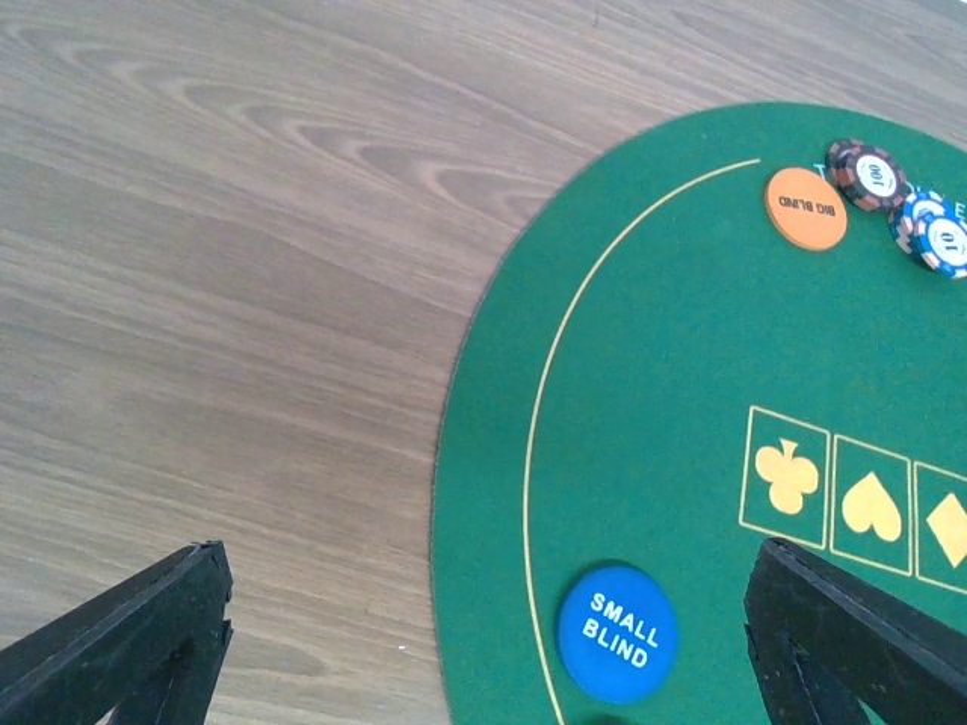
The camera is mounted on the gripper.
[request] Work out the vector from the gripper's fingertips to the blue chip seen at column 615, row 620, giving x, y, z in millimetres along the camera axes x right, y down, z forward.
[reply] [50, 61, 129]
[request] Find x, y, z, in millimetres, such that the orange disc is at the fingertip point plus (x, y, z) along the camera axes x right, y down, z forward.
[reply] [173, -119, 219]
